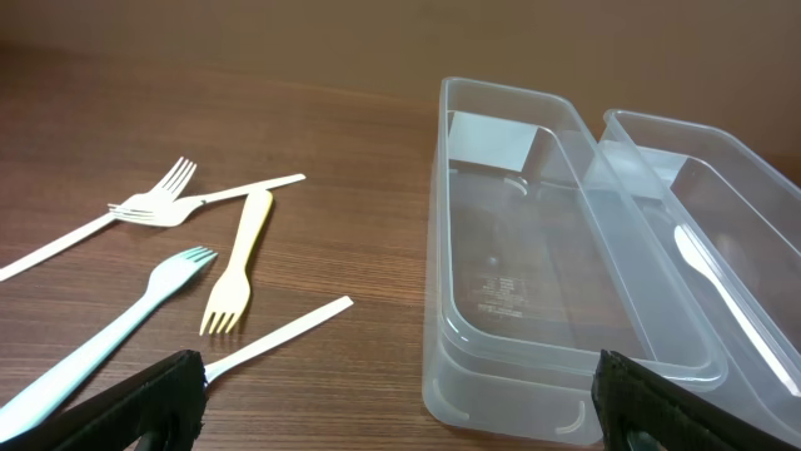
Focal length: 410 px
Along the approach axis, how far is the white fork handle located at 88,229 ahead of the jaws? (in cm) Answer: About 20.8 centimeters.
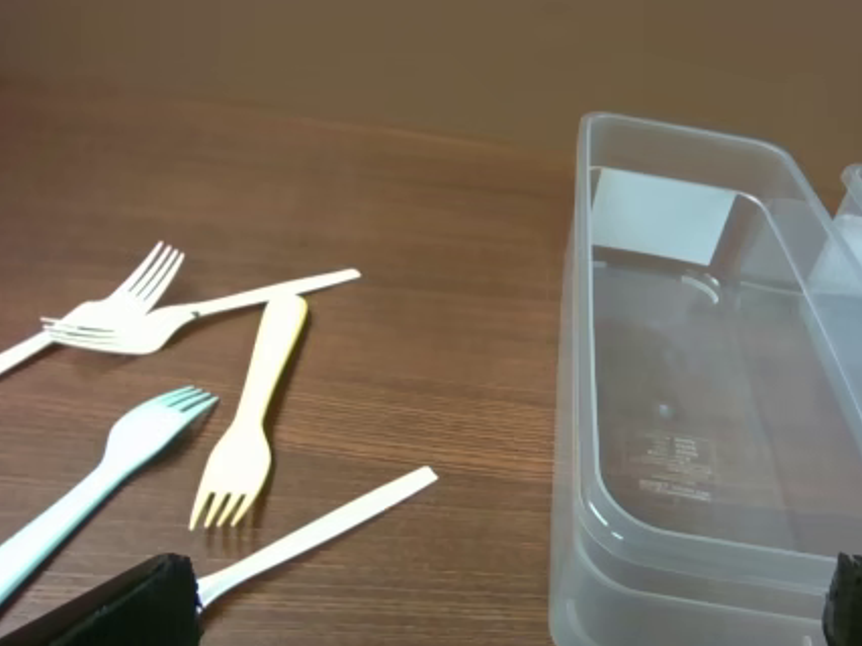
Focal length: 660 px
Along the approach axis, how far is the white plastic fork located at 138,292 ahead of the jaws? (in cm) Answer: About 26.5 centimeters.
